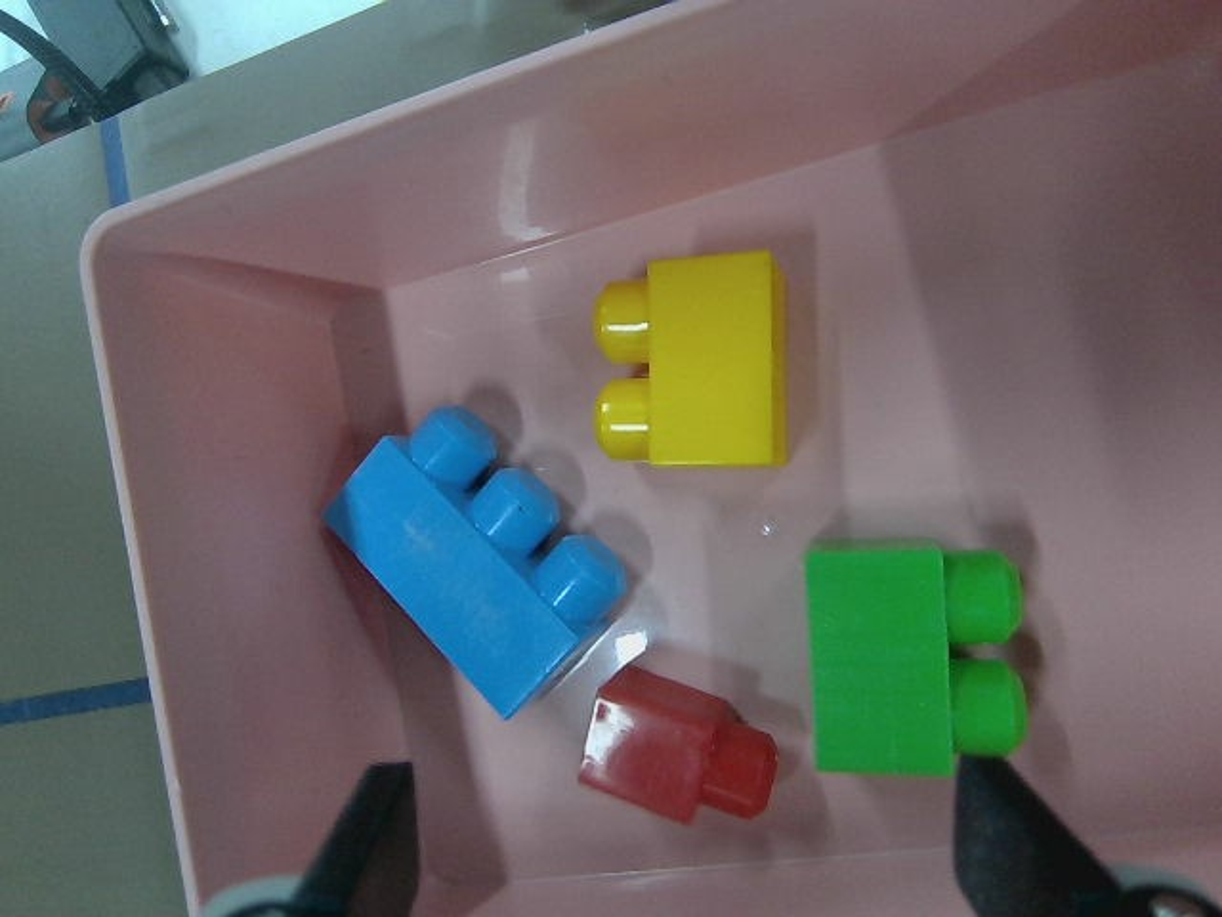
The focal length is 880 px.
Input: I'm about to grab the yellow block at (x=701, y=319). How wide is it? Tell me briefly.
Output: The breadth of the yellow block at (x=701, y=319) is about 0.056 metres.
